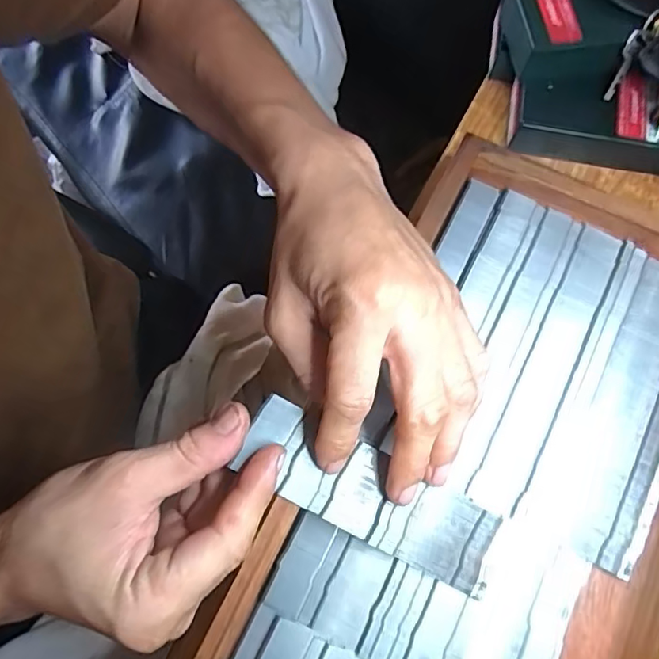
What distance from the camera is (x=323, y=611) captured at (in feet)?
0.882

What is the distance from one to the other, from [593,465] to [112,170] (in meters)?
0.772

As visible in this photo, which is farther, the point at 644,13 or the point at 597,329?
the point at 644,13

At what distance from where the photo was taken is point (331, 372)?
0.229m

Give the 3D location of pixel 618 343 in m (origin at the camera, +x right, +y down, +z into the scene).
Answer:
(0.163, 0.008, 0.313)

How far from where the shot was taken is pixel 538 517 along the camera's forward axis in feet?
0.928

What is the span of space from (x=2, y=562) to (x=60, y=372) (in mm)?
162

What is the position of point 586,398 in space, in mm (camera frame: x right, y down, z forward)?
(139, 37, 300)

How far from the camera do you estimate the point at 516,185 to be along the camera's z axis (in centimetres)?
32.9

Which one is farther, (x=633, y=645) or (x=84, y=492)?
(x=633, y=645)

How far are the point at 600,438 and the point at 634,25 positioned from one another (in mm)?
265

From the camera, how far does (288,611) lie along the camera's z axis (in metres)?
0.269

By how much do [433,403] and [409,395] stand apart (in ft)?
0.034

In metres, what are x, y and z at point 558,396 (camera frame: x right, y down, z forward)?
(0.123, 0.036, 0.298)

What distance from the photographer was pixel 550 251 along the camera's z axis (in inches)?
12.73

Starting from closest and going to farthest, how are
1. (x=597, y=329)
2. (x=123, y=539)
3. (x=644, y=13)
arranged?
(x=123, y=539), (x=597, y=329), (x=644, y=13)

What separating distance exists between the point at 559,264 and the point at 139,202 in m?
0.635

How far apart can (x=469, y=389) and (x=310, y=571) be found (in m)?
0.121

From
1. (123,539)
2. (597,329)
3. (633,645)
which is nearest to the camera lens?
(123,539)

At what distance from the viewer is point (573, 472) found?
0.289m

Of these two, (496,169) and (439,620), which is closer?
(439,620)

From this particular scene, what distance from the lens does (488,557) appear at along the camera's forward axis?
10.84 inches

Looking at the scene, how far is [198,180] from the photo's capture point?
78.0 cm
